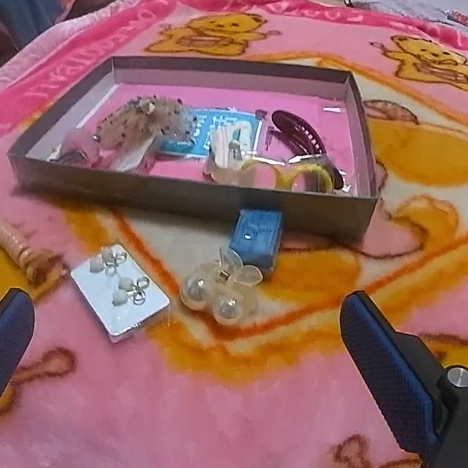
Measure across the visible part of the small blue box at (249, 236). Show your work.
Physical span ≈ 3.2 cm
Endpoints: (232, 231), (279, 245)
Span in the image = √((279 - 232)² + (245 - 231)²) = 49 px
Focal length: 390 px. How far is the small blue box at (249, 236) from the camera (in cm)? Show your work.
Depth = focal length × physical span / span in the image = 390 × 3.2 / 49 = 25.5 cm
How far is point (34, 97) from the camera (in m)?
0.50
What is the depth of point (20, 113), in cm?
46.8
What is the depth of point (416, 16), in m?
0.67
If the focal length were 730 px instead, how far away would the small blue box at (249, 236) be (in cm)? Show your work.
Depth = focal length × physical span / span in the image = 730 × 3.2 / 49 = 47.7 cm
